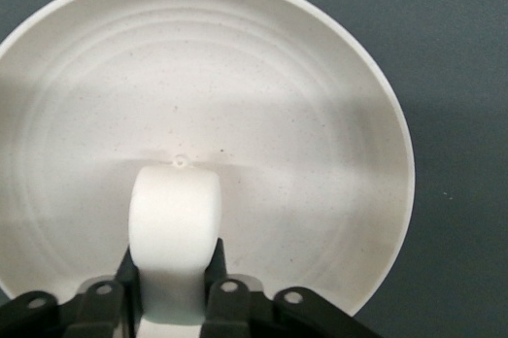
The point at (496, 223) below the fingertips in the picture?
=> no
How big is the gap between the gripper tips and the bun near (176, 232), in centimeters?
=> 4.1
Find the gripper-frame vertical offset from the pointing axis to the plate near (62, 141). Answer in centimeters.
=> 5.7 up
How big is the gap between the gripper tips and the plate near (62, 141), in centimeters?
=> 8.3
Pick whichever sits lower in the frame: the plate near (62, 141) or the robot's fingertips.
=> the robot's fingertips
